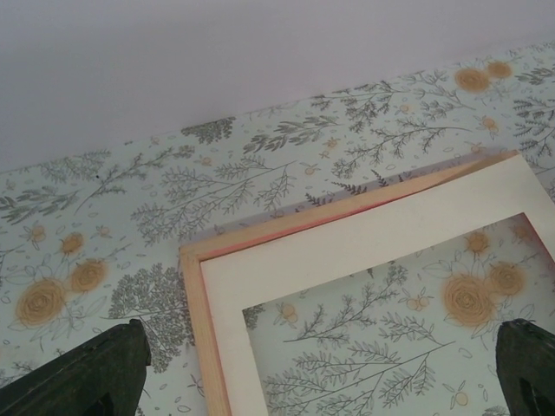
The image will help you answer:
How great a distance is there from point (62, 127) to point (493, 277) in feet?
1.395

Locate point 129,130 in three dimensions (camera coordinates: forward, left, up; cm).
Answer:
(40.4, 15.2, 8.1)

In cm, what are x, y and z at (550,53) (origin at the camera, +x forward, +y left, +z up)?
(43.2, -33.9, 19.3)

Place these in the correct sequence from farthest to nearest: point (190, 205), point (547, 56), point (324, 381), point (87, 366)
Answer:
point (547, 56)
point (190, 205)
point (324, 381)
point (87, 366)

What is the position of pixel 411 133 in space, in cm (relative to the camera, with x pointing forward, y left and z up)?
(39.1, -14.4, 8.1)

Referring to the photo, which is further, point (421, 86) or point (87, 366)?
point (421, 86)

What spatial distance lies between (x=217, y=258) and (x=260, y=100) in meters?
0.183

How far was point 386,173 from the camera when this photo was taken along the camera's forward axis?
1.218 ft

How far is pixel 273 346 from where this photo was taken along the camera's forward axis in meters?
0.303

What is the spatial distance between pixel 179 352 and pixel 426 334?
0.657ft

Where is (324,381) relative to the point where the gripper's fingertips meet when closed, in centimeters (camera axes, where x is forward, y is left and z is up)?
(19.2, -2.6, -10.0)

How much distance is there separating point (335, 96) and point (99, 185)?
0.267 metres

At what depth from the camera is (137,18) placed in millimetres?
308

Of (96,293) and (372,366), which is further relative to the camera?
(96,293)

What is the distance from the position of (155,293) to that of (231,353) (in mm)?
85

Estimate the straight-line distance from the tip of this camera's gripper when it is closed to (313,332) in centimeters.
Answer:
22.2

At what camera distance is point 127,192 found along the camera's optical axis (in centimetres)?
38.5

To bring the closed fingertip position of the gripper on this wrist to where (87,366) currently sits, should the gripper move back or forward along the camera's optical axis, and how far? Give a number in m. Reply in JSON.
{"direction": "back", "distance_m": 0.018}

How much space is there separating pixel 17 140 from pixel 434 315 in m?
0.416

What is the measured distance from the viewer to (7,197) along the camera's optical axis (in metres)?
0.395

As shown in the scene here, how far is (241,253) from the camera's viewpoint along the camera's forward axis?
34.1 centimetres

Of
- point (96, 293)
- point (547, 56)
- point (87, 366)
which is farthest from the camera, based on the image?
point (547, 56)

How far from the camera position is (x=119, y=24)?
0.308m

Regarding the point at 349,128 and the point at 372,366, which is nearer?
the point at 372,366

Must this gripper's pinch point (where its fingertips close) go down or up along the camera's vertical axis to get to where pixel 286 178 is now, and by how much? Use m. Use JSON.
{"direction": "up", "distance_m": 0.064}

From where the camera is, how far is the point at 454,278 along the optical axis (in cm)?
31.4

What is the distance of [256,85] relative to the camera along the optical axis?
0.396m
